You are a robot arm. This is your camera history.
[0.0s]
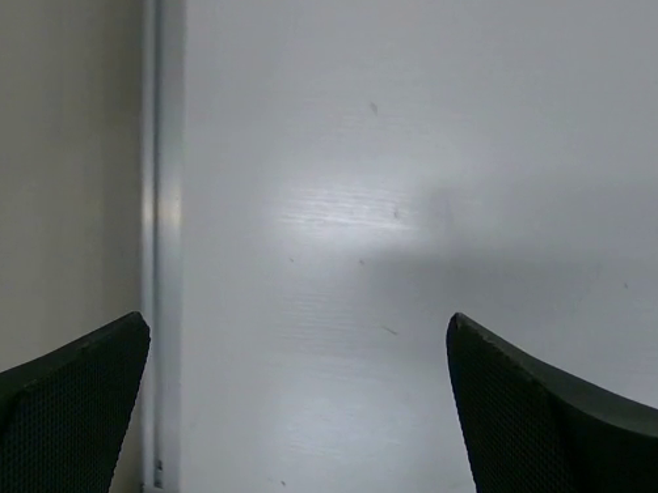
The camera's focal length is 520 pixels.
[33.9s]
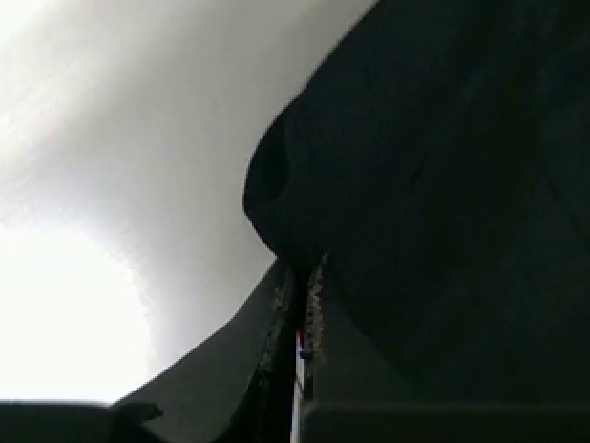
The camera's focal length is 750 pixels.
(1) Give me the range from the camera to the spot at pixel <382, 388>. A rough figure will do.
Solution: The spot at pixel <382, 388> sits 3 in from the camera.
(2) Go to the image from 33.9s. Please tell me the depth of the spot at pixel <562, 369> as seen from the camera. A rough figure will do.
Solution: The spot at pixel <562, 369> has a depth from the camera of 10 in.
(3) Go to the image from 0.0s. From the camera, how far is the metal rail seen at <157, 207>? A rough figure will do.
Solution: From where the picture was taken, the metal rail seen at <157, 207> is about 17 in away.
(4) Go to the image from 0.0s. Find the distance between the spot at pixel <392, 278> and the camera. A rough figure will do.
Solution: The spot at pixel <392, 278> lies at roughly 15 in from the camera.
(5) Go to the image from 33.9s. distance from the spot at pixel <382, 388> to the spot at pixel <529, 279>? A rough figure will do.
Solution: The spot at pixel <382, 388> and the spot at pixel <529, 279> are 7 in apart.
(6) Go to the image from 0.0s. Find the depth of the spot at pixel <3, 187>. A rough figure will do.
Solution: The camera sees the spot at pixel <3, 187> at a depth of 13 in.
